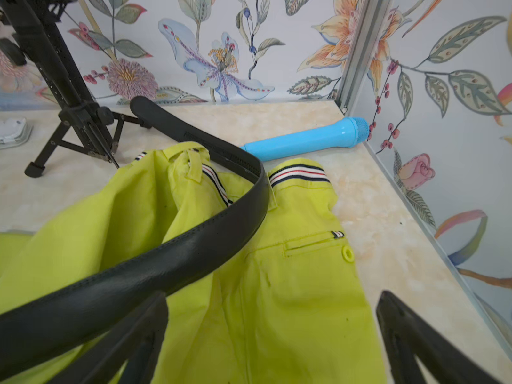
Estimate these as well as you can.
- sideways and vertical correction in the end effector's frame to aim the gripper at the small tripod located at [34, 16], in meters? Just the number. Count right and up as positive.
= [-0.219, 0.128]
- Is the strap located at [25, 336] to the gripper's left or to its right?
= left
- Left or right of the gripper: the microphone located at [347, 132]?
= right
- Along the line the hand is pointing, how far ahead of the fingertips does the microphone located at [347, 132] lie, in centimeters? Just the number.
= 29.6
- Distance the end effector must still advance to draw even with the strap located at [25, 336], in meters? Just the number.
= 0.006
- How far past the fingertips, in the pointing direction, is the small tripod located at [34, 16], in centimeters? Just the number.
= 17.4
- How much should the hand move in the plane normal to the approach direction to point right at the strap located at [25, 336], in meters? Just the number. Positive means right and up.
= [-0.133, -0.033]
